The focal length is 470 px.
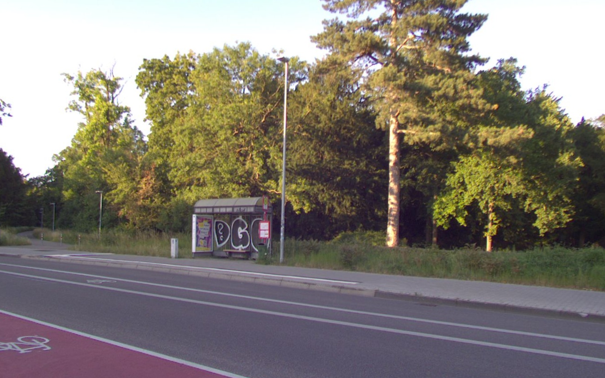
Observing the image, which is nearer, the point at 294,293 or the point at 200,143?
the point at 294,293

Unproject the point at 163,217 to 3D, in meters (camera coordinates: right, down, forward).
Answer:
(-10.41, 2.05, 33.80)

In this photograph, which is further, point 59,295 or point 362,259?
point 362,259

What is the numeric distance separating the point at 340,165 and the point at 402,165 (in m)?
6.54

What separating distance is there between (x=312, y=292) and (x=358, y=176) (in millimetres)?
35145

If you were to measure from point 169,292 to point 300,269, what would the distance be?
817 centimetres

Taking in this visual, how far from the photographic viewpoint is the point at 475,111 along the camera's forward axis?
35.5m

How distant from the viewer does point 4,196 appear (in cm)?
5585

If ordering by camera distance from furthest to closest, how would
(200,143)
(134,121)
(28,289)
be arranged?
(134,121)
(200,143)
(28,289)

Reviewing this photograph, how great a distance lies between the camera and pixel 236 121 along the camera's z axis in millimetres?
32910

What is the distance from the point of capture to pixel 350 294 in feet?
41.1

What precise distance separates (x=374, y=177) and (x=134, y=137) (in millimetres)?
34247

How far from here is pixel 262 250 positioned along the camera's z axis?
19.9 metres

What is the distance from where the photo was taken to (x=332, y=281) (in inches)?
552

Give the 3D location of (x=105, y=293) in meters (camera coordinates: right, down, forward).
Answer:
(-4.67, 2.42, 10.52)

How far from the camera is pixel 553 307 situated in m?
10.4

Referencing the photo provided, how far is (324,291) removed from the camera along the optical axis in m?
12.9

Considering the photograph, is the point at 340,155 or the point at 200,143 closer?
the point at 200,143

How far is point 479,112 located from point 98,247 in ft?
90.6

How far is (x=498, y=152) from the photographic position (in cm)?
3580

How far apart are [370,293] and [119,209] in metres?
29.7

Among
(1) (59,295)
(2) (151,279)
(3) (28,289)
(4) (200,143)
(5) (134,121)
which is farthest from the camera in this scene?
(5) (134,121)

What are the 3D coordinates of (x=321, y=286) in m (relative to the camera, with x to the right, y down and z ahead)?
(0.51, 2.64, 13.06)
